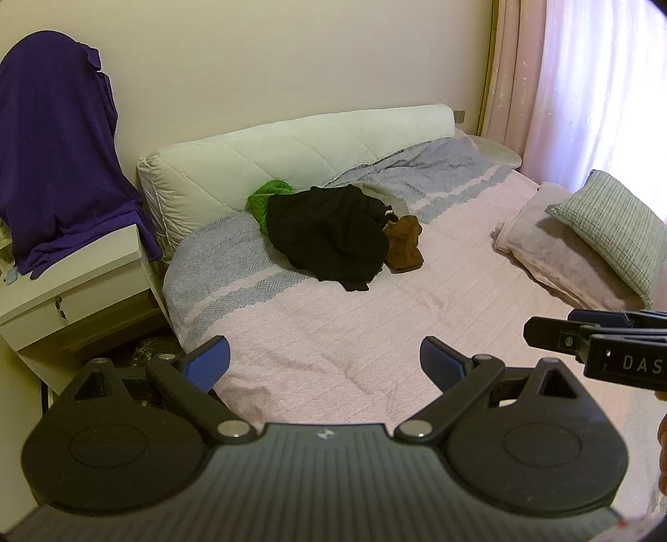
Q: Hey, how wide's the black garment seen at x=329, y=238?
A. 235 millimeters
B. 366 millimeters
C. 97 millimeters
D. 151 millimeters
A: B
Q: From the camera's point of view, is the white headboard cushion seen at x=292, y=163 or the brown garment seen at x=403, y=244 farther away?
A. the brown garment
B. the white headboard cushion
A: B
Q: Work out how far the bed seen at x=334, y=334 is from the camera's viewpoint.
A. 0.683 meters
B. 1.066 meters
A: A
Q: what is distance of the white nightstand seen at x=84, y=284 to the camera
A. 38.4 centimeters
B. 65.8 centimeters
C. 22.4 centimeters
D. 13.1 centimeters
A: B
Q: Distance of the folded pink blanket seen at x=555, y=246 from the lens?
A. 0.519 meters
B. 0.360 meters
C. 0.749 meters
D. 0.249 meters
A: C
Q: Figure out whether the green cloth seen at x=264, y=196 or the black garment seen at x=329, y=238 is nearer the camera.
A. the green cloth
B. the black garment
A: B
